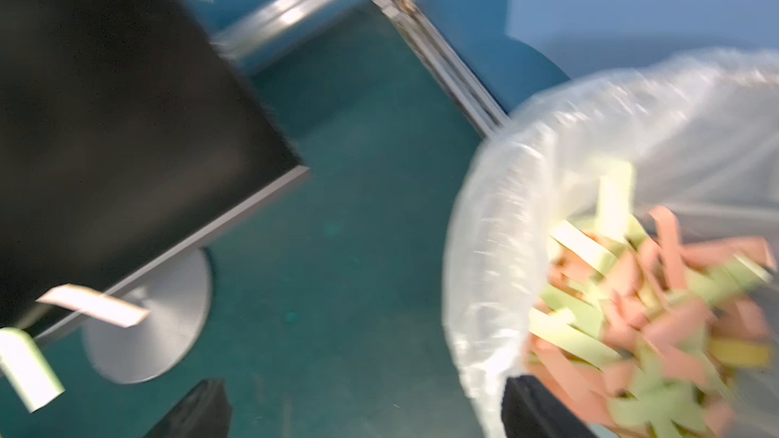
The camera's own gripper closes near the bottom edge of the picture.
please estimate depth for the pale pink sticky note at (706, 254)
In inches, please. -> 11.2 inches
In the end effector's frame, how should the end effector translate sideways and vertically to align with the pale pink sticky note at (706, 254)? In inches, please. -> 10.6 inches right / 3.0 inches down
